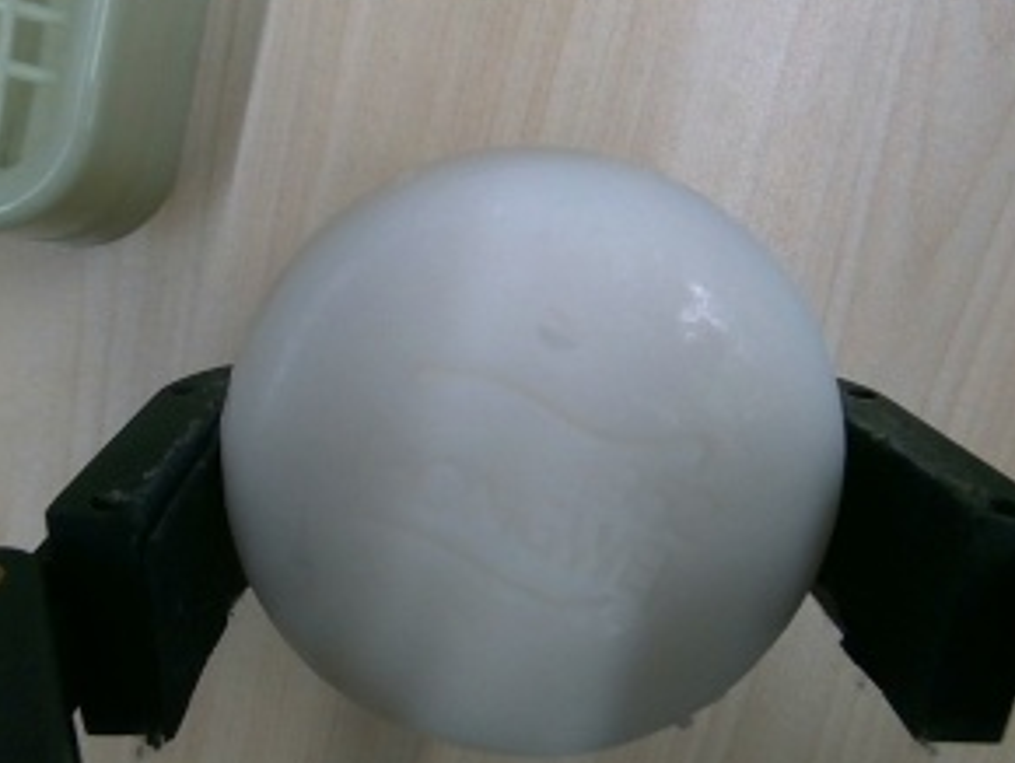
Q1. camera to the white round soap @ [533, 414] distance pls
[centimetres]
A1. 7.0

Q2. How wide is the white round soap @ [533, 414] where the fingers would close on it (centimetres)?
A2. 6.1

